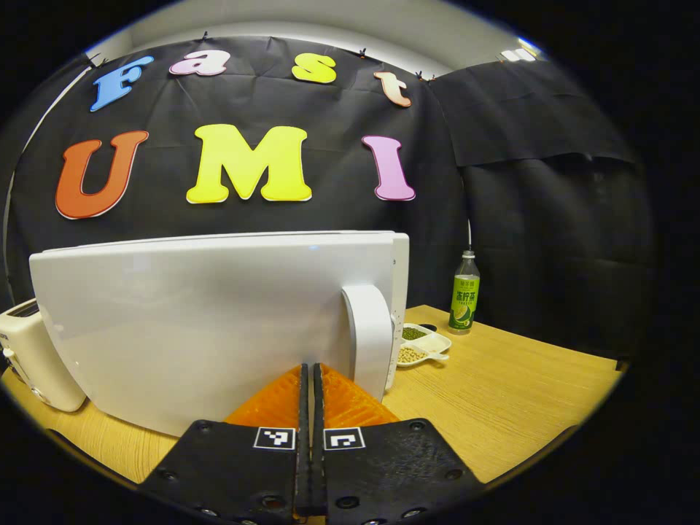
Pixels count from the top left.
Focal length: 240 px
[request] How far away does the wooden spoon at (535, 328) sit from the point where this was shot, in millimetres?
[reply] not in frame
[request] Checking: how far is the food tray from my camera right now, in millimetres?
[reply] 415
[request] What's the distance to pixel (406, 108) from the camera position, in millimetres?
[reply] 760
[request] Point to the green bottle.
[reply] (464, 300)
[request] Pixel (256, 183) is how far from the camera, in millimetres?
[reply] 524
